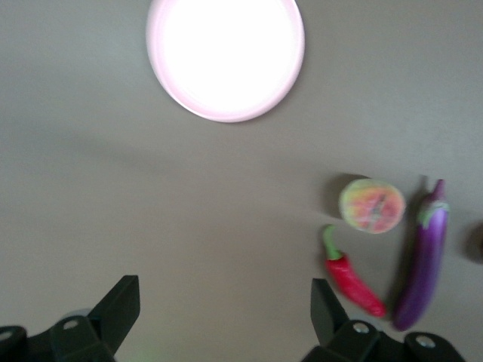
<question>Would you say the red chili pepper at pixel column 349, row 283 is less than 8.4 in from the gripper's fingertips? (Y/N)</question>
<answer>N</answer>
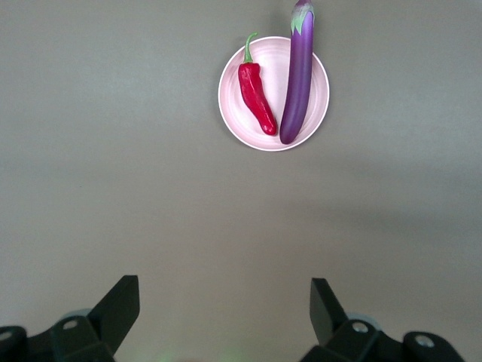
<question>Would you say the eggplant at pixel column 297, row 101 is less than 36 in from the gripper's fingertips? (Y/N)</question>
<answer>Y</answer>
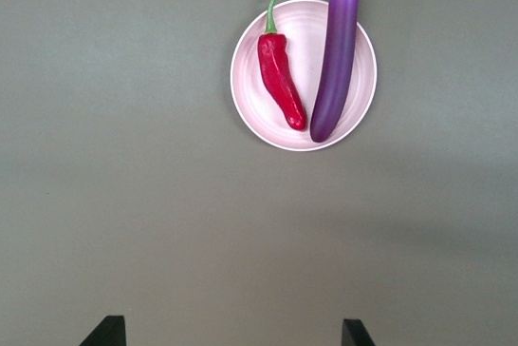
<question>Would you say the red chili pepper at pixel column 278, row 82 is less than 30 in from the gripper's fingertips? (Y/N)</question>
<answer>Y</answer>
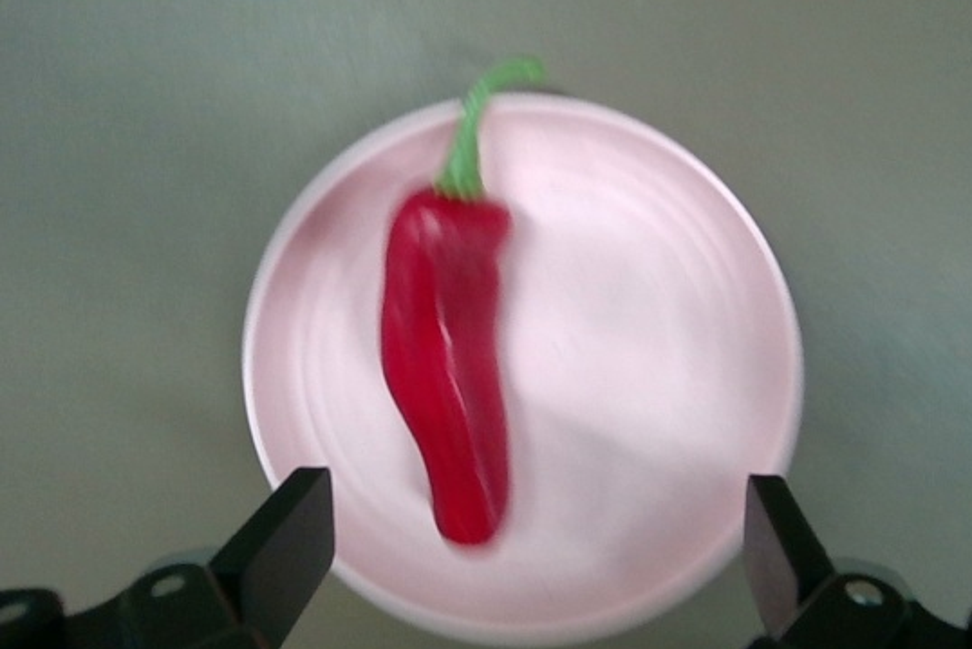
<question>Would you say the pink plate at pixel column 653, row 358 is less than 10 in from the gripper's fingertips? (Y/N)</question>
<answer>Y</answer>
